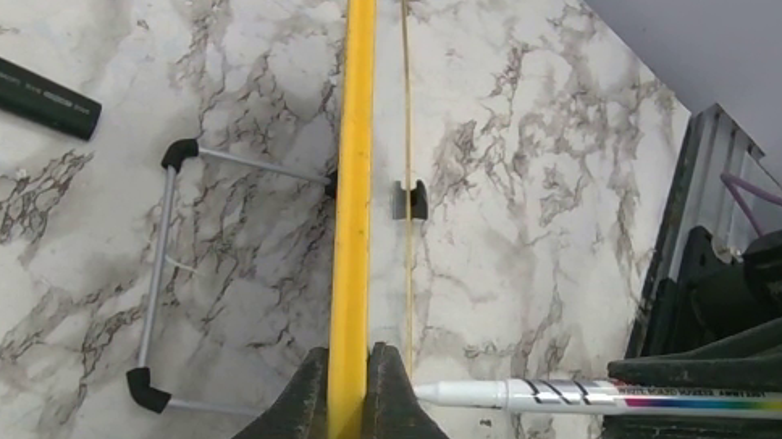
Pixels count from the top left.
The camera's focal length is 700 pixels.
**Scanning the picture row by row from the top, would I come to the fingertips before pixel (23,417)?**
yes

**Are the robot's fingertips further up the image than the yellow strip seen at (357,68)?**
no

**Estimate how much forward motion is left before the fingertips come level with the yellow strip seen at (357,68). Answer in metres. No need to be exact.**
0.04

